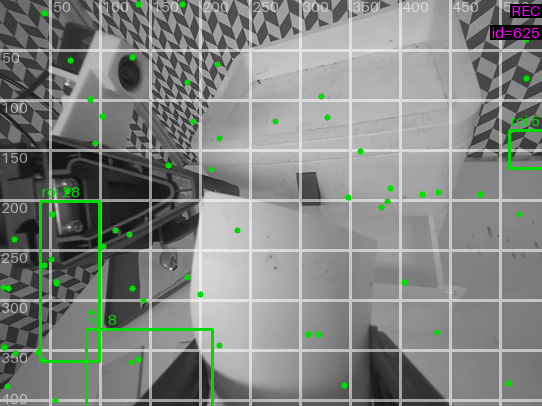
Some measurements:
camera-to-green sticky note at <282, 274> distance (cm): 6.2
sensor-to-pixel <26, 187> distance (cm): 12.7
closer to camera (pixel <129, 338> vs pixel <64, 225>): pixel <64, 225>
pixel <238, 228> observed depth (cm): 6.4
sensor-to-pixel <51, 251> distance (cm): 12.3
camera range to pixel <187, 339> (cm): 37.7
